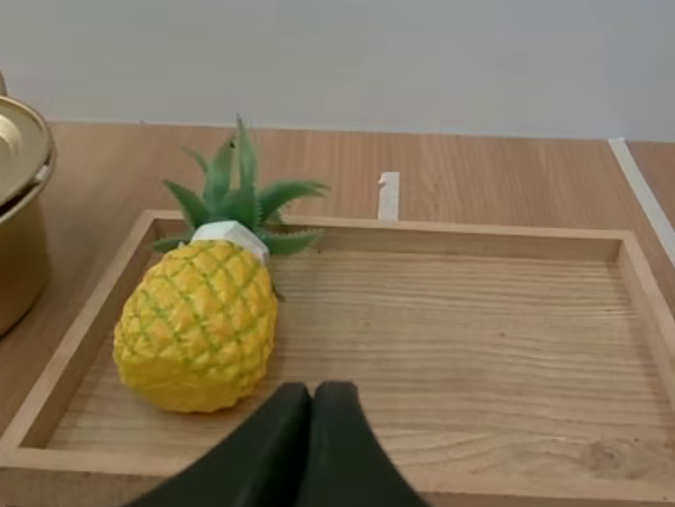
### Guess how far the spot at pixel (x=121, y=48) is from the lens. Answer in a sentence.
The camera is 46.7 centimeters from the spot at pixel (x=121, y=48).

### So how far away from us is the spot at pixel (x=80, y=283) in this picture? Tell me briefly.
Roughly 35.0 centimeters.

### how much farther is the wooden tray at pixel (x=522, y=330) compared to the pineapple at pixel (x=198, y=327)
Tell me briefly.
Around 6.0 centimeters deeper.

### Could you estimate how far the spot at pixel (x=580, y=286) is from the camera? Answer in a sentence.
It's about 32.3 centimeters away.

